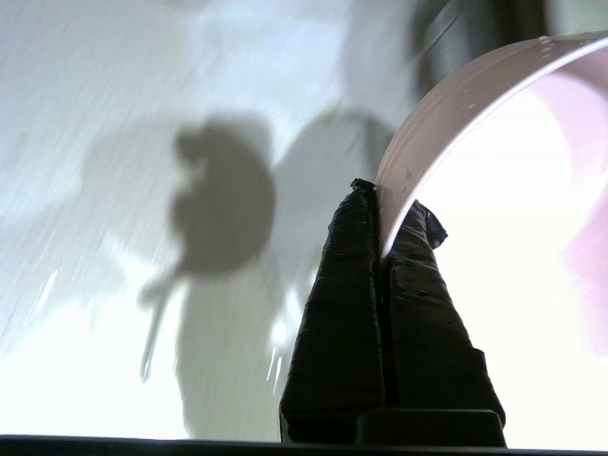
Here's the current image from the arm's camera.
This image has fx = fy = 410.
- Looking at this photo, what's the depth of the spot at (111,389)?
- approx. 0.314 meters
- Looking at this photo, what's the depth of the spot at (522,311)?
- approx. 0.179 meters
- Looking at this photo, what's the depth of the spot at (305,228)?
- approx. 0.375 meters
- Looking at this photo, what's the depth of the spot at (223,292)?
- approx. 0.348 meters
